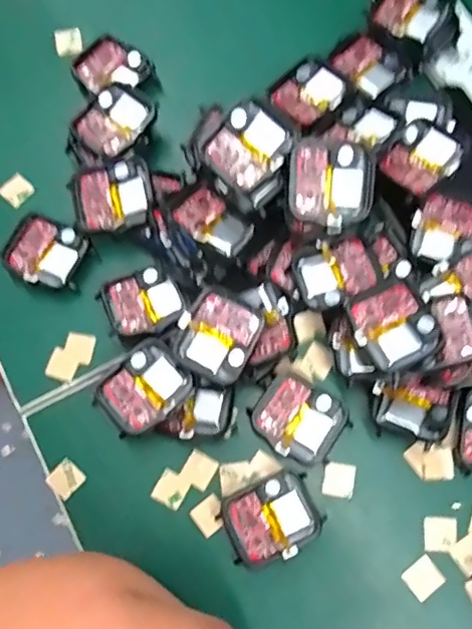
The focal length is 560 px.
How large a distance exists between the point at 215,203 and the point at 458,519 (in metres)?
0.200

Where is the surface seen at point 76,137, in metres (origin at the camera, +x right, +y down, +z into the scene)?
(-0.090, -0.099, 0.337)

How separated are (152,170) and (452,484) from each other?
23.2cm

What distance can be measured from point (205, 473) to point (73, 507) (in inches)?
2.71

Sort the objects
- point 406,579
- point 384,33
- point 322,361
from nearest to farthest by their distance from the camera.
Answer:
point 406,579, point 322,361, point 384,33

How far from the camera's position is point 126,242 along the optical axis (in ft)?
1.062

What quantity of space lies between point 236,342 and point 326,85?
155mm

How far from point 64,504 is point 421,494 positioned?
18.1 cm

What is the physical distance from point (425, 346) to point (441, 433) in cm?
4.2

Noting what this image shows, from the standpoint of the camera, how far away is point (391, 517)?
0.269m

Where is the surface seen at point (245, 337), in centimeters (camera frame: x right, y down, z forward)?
(0.5, 1.2, 28.2)

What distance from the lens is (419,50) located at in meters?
0.334

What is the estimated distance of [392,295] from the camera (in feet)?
0.876

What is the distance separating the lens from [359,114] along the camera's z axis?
0.306 m

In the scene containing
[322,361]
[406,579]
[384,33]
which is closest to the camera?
[406,579]

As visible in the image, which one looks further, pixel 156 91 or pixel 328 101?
pixel 156 91

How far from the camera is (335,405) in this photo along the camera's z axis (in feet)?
0.928

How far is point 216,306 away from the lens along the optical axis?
0.285 meters

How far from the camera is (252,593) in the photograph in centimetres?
26.4

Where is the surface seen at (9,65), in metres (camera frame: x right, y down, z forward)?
(-0.174, -0.191, 0.469)

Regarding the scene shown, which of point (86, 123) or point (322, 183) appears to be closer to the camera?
point (322, 183)

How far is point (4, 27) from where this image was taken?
0.454 meters

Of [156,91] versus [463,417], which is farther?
[156,91]
